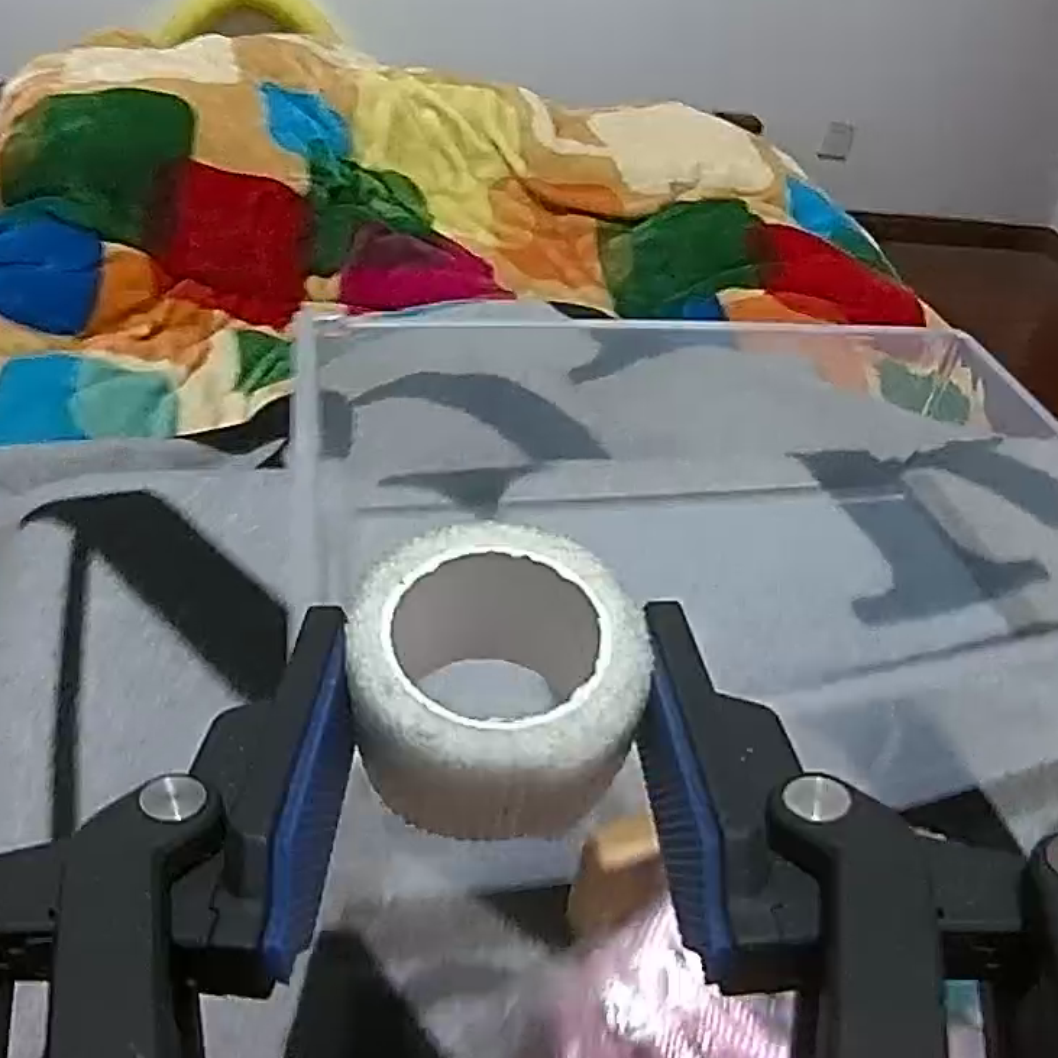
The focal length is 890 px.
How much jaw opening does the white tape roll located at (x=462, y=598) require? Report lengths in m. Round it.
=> I'd say 0.03 meters.
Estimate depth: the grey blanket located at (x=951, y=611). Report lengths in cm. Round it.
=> That's 29 centimeters.
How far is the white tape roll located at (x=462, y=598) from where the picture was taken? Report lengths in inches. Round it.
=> It's 5 inches away.
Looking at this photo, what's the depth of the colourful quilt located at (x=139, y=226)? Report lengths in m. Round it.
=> 0.62 meters or so.
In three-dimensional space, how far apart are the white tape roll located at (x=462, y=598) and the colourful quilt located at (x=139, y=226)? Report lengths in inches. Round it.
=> Roughly 23 inches.
